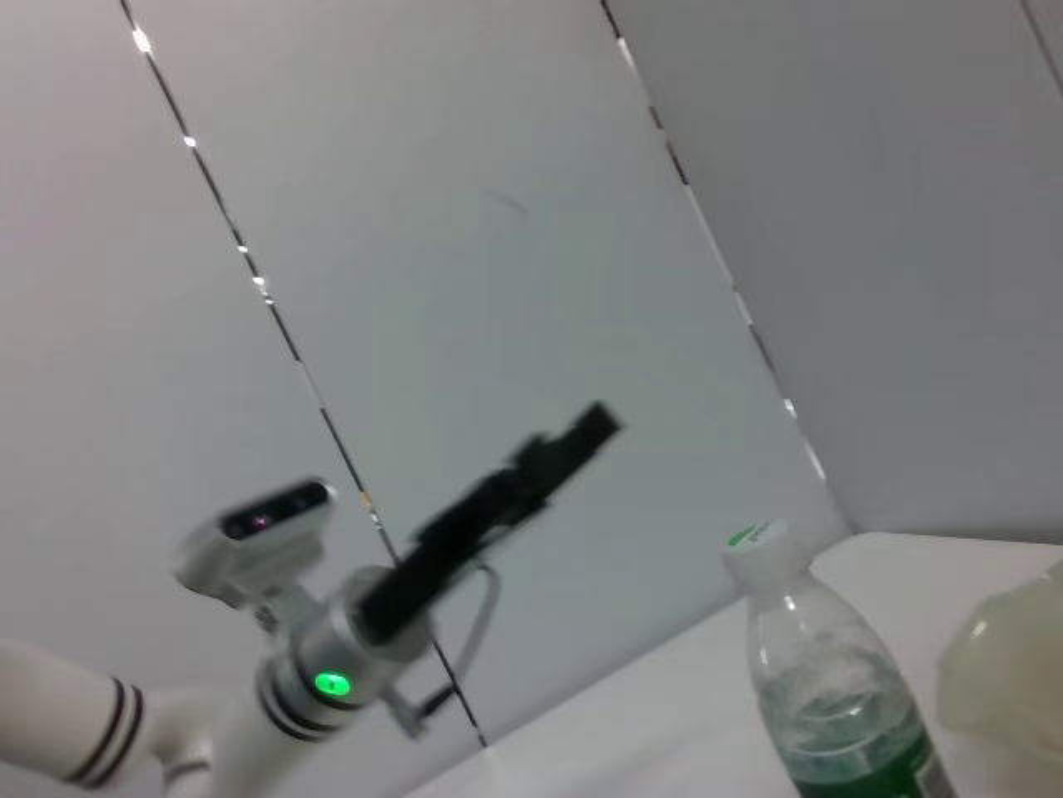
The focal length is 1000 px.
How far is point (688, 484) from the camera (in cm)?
95.3
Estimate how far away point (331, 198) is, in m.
0.882
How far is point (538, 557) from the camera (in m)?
0.907
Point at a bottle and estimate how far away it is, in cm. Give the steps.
Position in the image: (839, 714)
Endpoints: (759, 703), (883, 648)
Apparent size = √((883 − 759)² + (703 − 648)²) = 136 px
Real size ≈ 5.5 cm
Distance from the camera = focal length × real size / apparent size = 1000 × 5.5 / 136 = 40.4 cm
